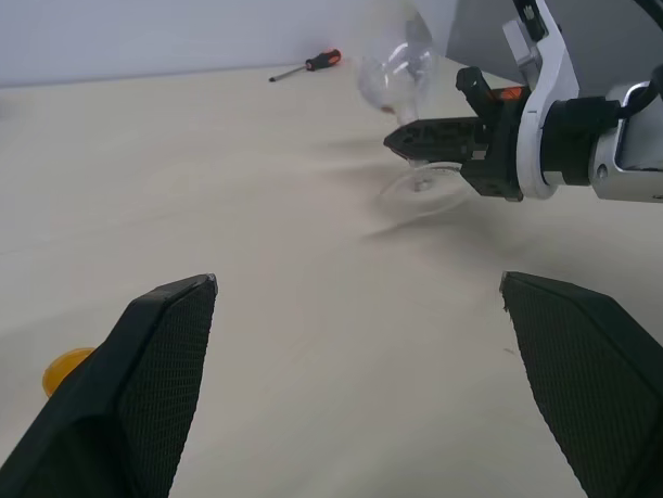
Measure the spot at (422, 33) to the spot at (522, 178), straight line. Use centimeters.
14.4 cm

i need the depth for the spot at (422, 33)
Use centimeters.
32.5 cm

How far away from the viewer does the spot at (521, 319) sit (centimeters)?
9.5 cm

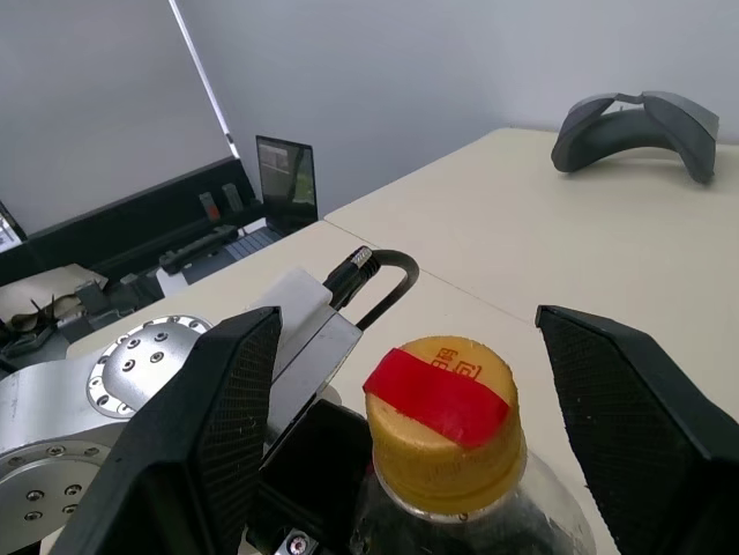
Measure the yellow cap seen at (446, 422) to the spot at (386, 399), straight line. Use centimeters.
1.3 cm

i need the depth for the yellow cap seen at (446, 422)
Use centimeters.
8.2 cm

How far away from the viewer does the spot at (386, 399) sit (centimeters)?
8.8 cm

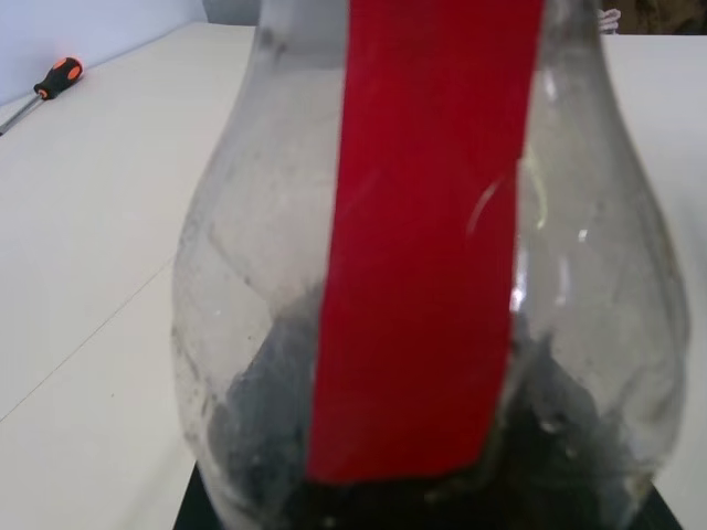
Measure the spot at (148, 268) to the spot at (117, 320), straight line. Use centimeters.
4.5 cm

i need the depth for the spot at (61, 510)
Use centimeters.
18.2 cm

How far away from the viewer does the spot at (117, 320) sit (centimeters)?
25.8 cm

